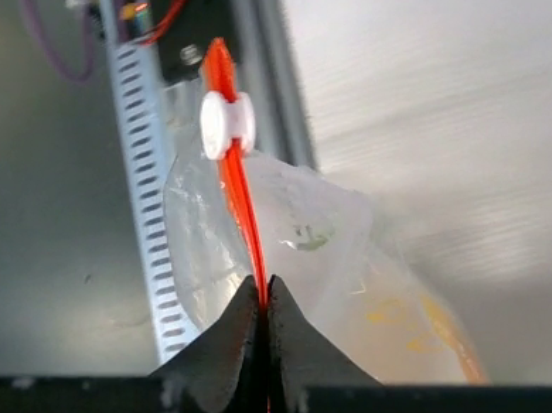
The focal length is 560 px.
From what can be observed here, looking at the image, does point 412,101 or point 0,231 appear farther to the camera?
point 0,231

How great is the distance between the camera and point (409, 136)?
1.217ft

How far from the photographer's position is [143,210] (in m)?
0.457

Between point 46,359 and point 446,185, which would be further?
point 46,359

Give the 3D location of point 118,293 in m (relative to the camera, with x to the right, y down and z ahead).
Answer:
(-0.132, 0.073, 0.458)

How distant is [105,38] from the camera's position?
0.484m

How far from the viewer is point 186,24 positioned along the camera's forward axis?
0.441 m

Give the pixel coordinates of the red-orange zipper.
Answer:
[238,208]

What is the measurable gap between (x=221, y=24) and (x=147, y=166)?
127 mm

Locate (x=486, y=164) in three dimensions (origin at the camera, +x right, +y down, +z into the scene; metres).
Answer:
(0.131, -0.026, 0.349)

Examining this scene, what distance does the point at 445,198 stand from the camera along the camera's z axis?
0.357 meters

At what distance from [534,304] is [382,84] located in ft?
0.564

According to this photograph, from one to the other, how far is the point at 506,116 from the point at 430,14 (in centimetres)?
8.5

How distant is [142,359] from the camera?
441mm

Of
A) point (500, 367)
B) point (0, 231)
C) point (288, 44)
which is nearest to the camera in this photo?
point (500, 367)

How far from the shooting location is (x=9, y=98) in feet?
1.737

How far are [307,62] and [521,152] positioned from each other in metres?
0.160

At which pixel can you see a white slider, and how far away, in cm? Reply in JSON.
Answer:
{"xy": [224, 123], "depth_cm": 15.5}

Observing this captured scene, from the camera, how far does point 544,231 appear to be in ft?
1.087
